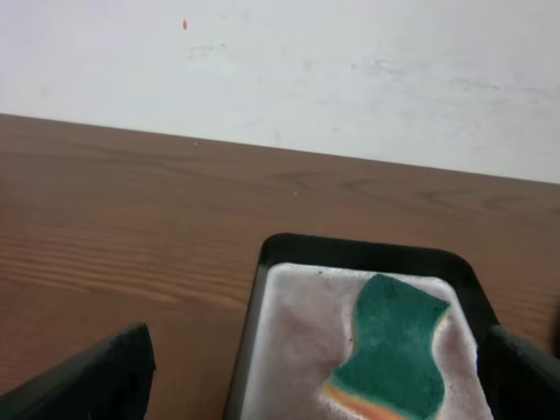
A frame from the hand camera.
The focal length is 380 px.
Query: Say how far the tool tip is from the sponge at 385,384. Report lengths in centimetres. Round it. Digits only.
Result: 17
